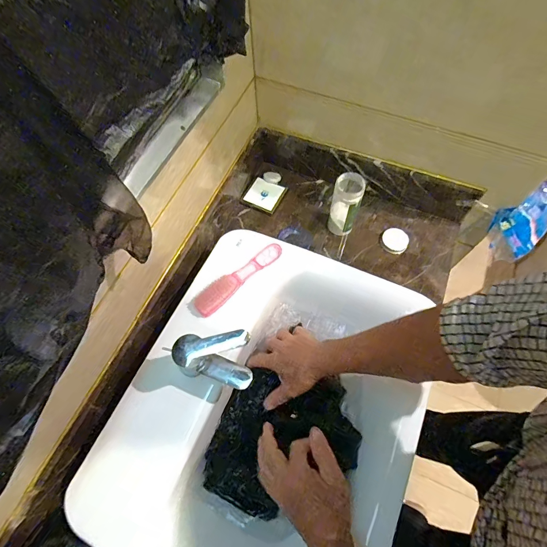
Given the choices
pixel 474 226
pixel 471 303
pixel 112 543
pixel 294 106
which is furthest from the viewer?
pixel 474 226

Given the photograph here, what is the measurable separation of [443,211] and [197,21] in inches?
25.10

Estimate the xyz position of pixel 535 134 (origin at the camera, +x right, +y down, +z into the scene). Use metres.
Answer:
(0.454, -0.241, 0.589)

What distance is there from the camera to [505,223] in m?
0.773

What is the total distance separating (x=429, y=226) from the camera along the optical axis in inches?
30.64

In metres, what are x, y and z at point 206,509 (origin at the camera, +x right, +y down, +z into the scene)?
(-0.107, 0.378, 0.544)

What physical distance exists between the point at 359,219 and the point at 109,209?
0.568 m

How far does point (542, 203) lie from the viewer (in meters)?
0.799

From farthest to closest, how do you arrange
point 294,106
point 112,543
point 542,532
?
point 294,106, point 112,543, point 542,532

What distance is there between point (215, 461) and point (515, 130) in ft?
2.538

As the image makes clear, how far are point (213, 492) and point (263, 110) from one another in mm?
744

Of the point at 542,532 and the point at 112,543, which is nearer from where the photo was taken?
the point at 542,532

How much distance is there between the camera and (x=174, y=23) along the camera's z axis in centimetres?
36.7

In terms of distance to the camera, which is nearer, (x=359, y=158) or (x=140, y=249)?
(x=140, y=249)

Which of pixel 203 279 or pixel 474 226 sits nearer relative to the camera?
pixel 203 279

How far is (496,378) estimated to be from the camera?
0.358 meters

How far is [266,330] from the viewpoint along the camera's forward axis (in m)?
0.676

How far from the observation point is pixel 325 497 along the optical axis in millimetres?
427

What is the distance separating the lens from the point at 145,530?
1.641ft

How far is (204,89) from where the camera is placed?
50.0cm

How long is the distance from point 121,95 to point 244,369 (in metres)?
0.388

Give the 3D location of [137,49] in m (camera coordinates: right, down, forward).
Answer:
(-0.147, -0.242, 0.367)

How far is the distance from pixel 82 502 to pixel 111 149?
1.621ft
